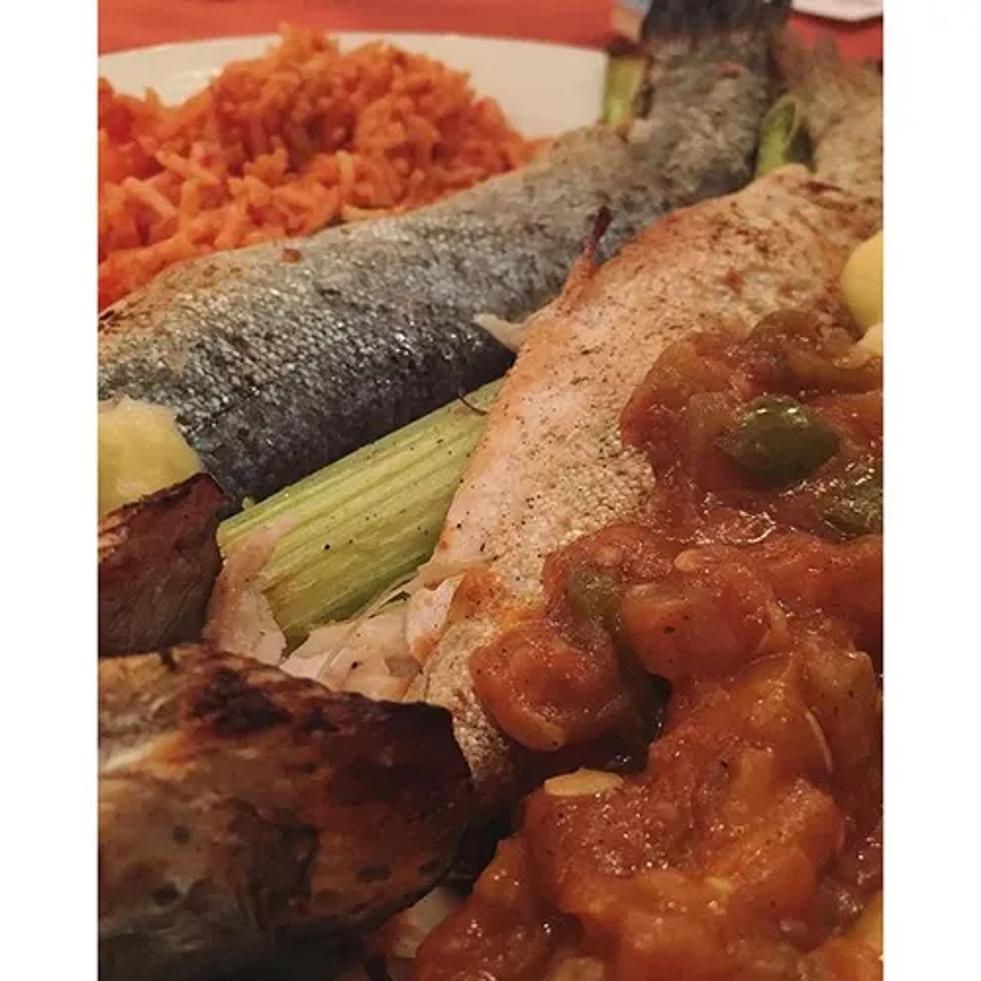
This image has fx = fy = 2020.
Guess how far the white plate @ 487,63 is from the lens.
62.8 centimeters

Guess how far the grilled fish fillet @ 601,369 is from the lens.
45.2 centimeters

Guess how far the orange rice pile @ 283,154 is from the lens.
54.9 centimeters

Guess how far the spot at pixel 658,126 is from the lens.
60.5 centimeters

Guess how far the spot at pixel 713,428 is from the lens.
40.4 centimeters

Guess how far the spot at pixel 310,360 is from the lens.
49.1 centimeters

